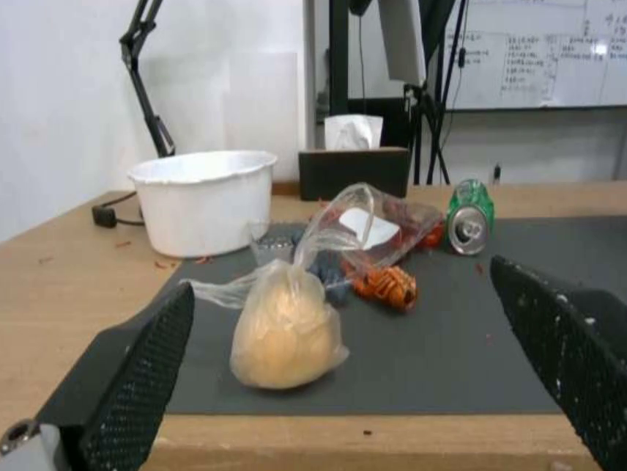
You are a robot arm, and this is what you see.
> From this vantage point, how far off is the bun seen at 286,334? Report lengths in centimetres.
26.3 centimetres
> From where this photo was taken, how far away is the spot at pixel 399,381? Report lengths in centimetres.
28.9 centimetres
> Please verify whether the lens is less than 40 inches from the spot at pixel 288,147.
Yes
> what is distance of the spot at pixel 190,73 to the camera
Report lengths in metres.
0.821 metres
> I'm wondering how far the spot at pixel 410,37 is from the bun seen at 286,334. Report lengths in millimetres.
1218 millimetres
